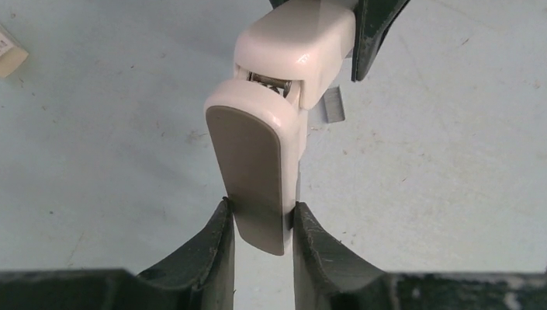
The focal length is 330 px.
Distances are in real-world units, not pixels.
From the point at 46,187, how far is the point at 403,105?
28.1 centimetres

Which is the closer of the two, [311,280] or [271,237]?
[311,280]

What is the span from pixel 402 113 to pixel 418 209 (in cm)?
7.0

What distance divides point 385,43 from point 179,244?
0.709 feet

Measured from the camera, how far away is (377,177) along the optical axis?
24.3cm

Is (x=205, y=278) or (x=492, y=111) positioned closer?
(x=205, y=278)

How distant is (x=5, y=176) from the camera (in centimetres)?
26.1

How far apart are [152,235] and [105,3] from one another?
0.19 meters

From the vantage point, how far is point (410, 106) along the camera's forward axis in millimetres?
248

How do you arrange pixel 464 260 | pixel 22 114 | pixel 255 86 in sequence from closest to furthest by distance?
1. pixel 255 86
2. pixel 464 260
3. pixel 22 114

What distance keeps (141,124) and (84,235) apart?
0.10 meters

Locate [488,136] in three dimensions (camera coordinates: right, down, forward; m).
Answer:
(0.155, -0.013, 0.242)

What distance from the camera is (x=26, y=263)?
0.25 m

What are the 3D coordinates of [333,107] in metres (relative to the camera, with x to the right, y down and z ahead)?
(0.045, -0.035, 0.251)

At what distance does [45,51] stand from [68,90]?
4.0cm

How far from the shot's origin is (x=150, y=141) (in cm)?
25.7

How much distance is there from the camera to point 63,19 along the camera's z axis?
0.28m

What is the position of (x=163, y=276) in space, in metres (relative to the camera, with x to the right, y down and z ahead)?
(-0.023, 0.026, 0.069)

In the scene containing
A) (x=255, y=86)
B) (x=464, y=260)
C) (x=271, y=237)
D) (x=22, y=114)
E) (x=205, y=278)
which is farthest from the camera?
(x=22, y=114)

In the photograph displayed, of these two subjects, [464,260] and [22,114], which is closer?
[464,260]

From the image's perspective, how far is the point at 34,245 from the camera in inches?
9.92

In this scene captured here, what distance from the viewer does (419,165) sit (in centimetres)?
24.2

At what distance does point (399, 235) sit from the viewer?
0.24m
